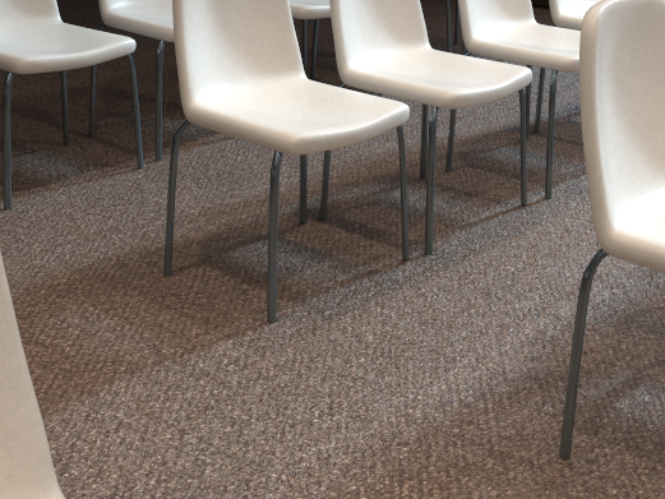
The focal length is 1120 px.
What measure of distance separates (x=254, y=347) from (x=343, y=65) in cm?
98

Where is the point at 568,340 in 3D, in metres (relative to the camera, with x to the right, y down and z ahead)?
(0.58, 0.22, 2.80)

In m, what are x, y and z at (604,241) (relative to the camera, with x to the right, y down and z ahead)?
(0.52, -0.01, 2.17)

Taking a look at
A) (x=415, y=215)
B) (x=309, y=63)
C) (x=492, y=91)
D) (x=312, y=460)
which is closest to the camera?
(x=312, y=460)

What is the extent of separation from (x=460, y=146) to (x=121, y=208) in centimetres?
129

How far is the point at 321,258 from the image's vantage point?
129 inches

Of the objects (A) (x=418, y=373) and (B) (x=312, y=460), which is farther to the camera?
(A) (x=418, y=373)

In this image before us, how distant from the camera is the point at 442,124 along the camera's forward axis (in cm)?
450

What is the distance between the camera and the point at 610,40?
2206 mm

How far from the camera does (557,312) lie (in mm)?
2939

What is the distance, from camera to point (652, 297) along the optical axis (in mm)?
3004

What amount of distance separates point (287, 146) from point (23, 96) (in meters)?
2.47

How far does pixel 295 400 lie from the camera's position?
258 centimetres

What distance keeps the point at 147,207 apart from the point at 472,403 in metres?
1.50

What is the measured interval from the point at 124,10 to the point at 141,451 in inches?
88.3

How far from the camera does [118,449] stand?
95.2 inches

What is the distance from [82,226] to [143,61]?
213 cm

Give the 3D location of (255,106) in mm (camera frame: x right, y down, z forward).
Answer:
(-210, -383, 3065)

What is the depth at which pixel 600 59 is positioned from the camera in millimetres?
2151

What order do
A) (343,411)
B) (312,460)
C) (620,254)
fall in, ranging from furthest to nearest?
(343,411)
(312,460)
(620,254)

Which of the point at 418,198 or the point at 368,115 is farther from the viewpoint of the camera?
the point at 418,198

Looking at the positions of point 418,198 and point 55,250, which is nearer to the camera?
point 55,250

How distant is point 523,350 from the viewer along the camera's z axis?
2.76 metres
